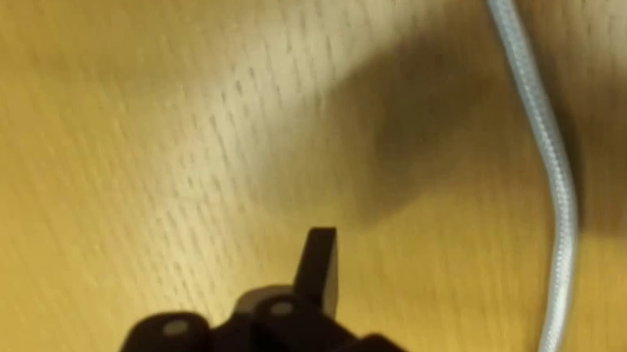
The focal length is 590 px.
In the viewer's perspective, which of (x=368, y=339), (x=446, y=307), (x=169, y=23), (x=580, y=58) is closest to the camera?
(x=368, y=339)

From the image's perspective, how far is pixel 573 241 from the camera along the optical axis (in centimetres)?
16.9

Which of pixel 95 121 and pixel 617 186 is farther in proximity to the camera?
pixel 95 121

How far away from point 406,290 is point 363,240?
0.023m

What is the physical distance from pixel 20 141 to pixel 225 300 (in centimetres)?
8.3

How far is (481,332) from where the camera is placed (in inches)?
7.73

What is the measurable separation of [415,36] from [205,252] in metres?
0.101

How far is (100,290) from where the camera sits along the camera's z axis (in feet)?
0.730

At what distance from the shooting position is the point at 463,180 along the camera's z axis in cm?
17.3

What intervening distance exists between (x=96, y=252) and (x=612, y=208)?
169 mm

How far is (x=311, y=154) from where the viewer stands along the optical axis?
180 mm

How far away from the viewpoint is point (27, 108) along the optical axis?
0.194 meters

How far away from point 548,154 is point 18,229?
0.176 m

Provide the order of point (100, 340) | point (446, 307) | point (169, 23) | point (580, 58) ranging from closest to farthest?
point (580, 58), point (169, 23), point (446, 307), point (100, 340)

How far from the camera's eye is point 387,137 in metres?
0.172

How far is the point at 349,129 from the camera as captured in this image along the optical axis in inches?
6.83

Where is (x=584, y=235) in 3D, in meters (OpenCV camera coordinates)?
(0.082, 0.018, 0.171)

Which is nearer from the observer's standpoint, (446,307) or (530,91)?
(530,91)

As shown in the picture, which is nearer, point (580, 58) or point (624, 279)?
point (580, 58)

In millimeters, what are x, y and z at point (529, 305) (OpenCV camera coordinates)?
(70, 42, 187)

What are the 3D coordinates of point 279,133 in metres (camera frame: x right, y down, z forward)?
(-0.010, -0.013, 0.179)

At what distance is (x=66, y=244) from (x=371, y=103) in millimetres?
119

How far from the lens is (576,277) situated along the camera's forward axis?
17.8 centimetres
